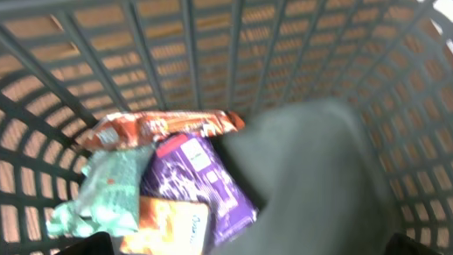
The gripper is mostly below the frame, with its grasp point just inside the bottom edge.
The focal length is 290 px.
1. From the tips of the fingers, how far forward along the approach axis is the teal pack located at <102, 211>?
11.7 cm.
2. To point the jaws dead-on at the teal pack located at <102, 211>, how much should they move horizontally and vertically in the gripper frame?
Left by 12.1 cm, down by 7.9 cm.
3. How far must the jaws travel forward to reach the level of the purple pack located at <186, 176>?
18.5 cm.
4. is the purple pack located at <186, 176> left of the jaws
Yep.
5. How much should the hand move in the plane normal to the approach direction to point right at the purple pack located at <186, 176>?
Left by 6.4 cm, down by 8.7 cm.
